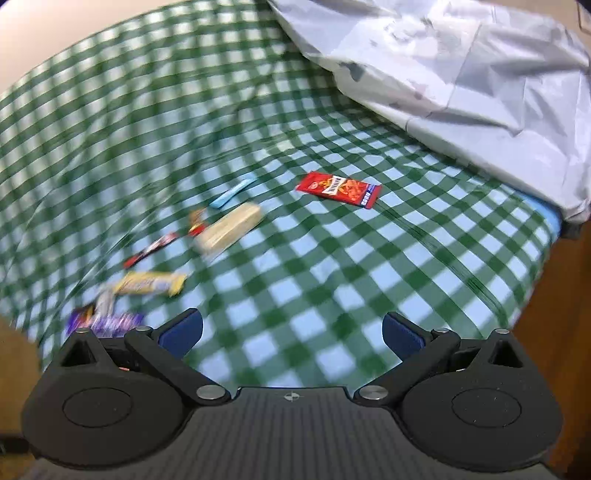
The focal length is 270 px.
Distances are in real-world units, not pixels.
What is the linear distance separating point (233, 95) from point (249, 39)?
0.166m

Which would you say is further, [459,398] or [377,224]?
[377,224]

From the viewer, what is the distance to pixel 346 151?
562 mm

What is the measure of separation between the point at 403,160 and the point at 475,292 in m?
0.327

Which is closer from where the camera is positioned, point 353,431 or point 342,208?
point 353,431

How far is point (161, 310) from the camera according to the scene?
1.124 feet

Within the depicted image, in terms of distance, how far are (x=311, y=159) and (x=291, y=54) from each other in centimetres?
31.9

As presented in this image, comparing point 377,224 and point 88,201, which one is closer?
point 377,224

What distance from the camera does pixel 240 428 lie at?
4.6 cm

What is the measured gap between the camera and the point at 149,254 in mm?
422

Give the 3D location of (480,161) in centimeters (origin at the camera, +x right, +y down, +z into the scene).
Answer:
(37.4, -17.1, 43.8)

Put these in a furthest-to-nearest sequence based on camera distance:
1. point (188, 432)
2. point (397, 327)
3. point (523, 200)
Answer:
point (523, 200) → point (397, 327) → point (188, 432)

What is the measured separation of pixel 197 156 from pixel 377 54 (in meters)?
0.495

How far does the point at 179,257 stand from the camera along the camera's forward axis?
1.341ft

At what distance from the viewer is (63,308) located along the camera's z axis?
36.0cm

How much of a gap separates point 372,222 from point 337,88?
0.489 m

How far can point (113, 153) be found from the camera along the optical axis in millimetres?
456

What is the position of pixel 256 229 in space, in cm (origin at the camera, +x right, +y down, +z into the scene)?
(-5.5, -2.7, 42.8)

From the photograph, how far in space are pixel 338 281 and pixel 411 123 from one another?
425 mm

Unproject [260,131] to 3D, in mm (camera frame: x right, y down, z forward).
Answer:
(-73, -269, 602)

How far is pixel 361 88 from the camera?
1.855 ft

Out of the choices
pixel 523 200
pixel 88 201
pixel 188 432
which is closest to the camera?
pixel 188 432

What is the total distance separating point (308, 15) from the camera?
51.0 cm
